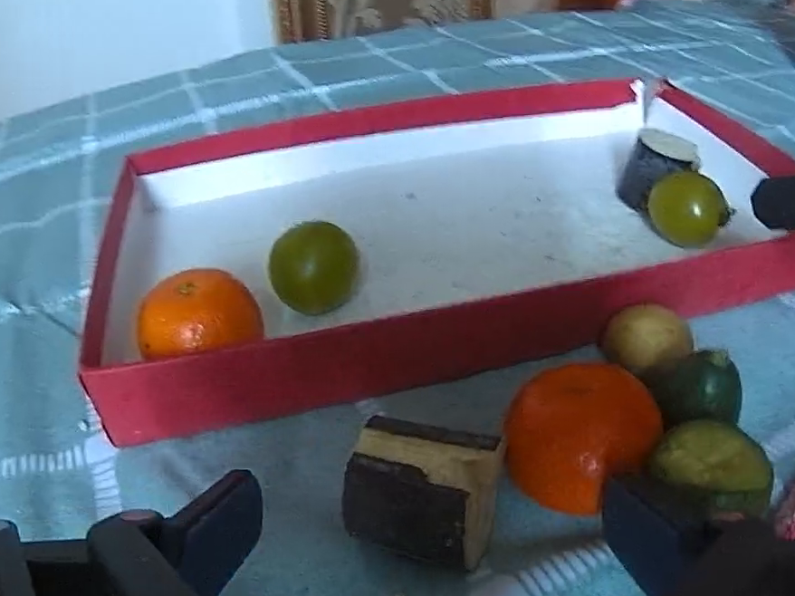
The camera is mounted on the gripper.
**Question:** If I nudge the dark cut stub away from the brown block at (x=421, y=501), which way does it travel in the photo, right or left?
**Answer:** right

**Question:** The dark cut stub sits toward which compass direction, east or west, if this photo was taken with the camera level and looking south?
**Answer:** west

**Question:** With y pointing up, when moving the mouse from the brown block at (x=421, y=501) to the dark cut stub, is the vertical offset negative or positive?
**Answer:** positive

